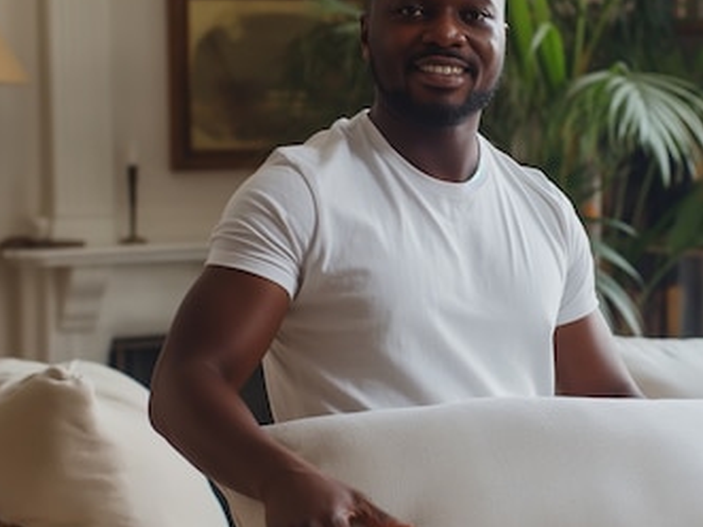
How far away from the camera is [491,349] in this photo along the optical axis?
1.55 m

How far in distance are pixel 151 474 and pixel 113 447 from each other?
84 millimetres

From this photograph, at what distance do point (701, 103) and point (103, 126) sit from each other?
1.87 m

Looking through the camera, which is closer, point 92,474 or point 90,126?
point 92,474

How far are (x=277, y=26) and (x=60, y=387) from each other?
296 centimetres

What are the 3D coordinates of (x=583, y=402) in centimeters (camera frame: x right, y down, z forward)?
(21, 13, 160)

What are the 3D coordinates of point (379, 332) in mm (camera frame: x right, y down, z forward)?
(23, 57, 1470)

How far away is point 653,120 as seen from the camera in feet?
12.7

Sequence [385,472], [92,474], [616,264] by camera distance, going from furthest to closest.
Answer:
[616,264], [92,474], [385,472]

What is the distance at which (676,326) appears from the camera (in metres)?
4.91

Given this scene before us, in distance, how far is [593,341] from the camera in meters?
1.73

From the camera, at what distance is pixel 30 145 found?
5.14 m

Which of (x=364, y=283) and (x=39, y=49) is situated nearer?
(x=364, y=283)

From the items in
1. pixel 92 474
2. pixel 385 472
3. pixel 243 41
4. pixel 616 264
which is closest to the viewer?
pixel 385 472

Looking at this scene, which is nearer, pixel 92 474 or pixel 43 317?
pixel 92 474

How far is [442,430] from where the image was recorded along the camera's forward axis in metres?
1.49

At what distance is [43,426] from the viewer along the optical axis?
7.97 ft

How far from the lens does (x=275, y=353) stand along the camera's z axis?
1.52m

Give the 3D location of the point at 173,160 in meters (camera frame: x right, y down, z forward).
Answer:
(-0.52, -0.30, 5.24)

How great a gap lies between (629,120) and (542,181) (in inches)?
89.9

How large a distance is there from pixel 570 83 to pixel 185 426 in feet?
9.13

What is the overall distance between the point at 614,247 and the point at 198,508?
2212mm

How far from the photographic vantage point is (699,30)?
4.91 m
